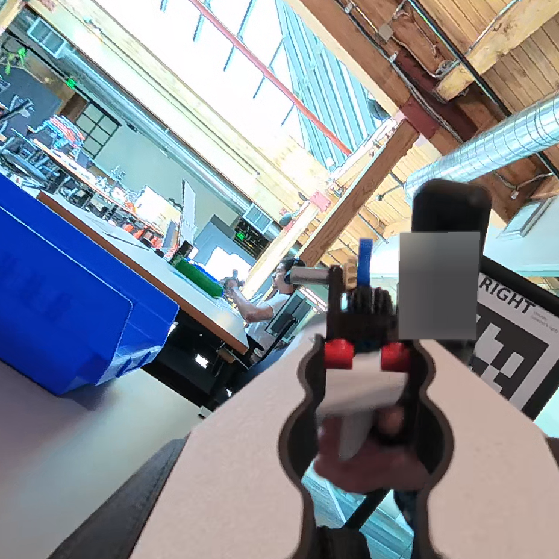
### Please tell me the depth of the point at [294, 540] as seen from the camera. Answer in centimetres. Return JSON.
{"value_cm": 6.7}

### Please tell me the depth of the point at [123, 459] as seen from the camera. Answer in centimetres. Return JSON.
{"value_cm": 39.7}

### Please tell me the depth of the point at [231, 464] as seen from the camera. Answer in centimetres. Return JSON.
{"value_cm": 8.5}

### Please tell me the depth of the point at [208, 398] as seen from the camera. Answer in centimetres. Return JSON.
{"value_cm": 205.7}

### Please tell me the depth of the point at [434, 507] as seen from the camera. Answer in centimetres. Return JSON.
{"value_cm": 6.9}

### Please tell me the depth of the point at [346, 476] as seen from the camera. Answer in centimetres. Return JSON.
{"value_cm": 27.8}

